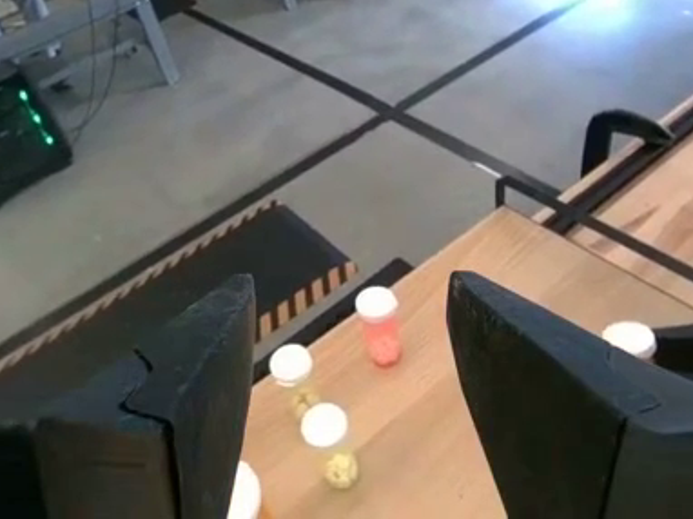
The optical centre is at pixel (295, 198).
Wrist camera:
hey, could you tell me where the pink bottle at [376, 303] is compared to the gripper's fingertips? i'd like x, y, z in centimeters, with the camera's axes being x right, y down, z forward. (4.4, 5.2, 28.7)
